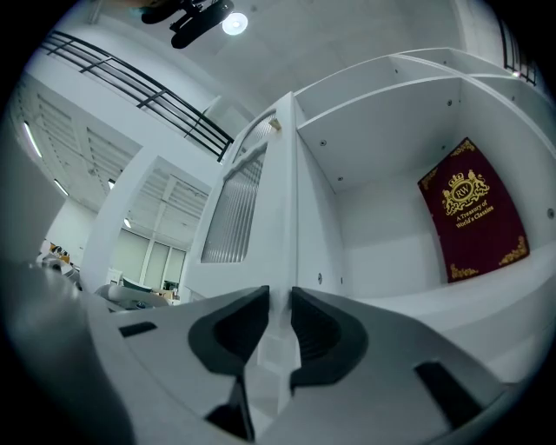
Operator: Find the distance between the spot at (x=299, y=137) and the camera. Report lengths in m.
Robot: The depth is 0.242 m.
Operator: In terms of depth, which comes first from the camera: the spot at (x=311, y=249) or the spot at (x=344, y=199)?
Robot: The closer one is the spot at (x=311, y=249).
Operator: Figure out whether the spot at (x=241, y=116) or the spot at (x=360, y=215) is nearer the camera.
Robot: The spot at (x=360, y=215) is in front.
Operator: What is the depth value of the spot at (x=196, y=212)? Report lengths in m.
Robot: 2.545 m from the camera.
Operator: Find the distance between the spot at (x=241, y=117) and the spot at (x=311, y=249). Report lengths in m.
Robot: ~4.229 m
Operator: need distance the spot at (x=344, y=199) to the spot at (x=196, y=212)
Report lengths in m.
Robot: Somewhere around 2.954 m.
